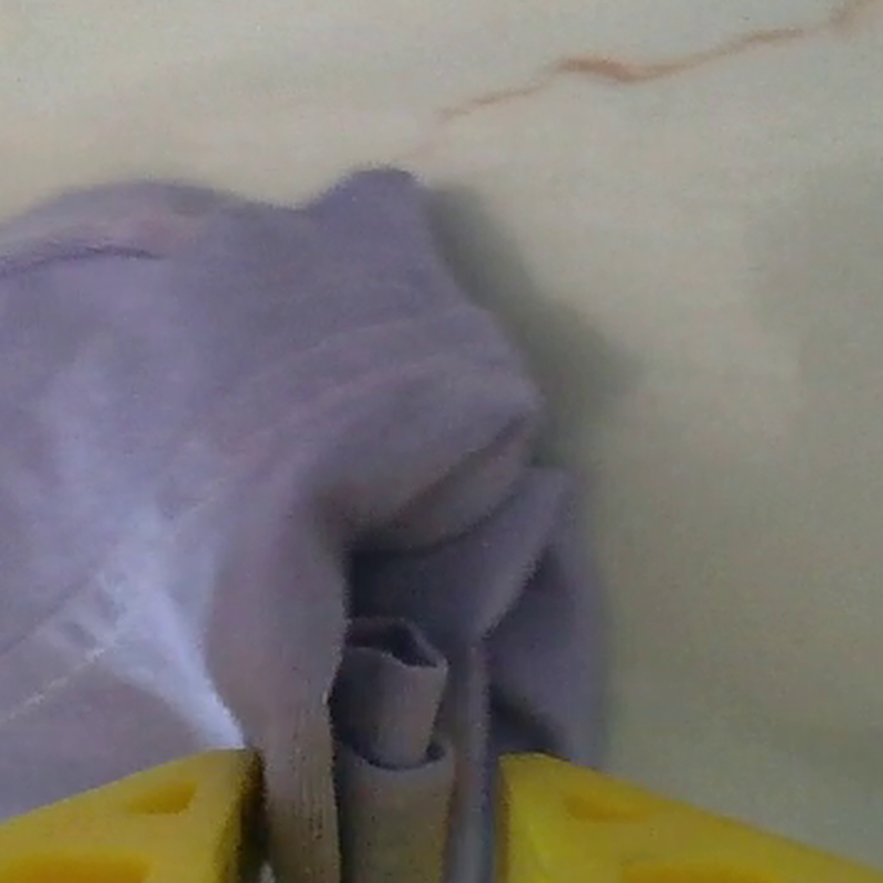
the way the thin brown crack seen at <601, 68> has to move sideways to be horizontally centred in the shot: left.
The vertical direction in the image that takes the gripper away from the thin brown crack seen at <601, 68> is down.
